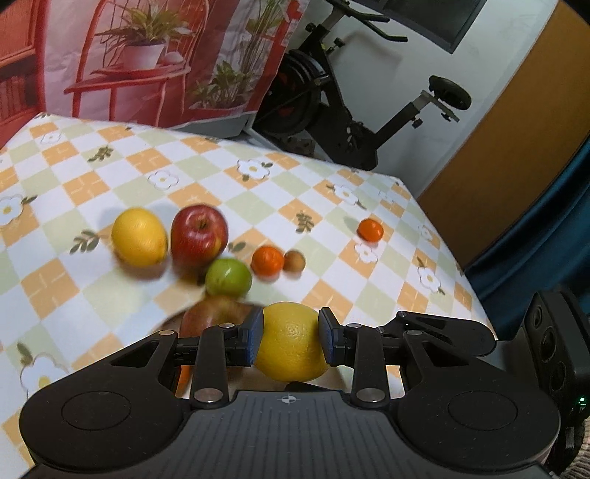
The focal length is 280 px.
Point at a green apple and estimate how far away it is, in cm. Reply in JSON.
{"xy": [228, 276], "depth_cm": 25.1}
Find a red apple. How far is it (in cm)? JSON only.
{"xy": [199, 228], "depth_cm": 25.6}
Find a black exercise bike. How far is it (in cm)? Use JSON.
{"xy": [291, 107], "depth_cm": 128.4}
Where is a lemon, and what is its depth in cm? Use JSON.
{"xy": [290, 353], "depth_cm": 15.1}
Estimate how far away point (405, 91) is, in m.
1.178
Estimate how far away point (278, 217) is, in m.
0.395
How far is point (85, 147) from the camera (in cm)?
32.7
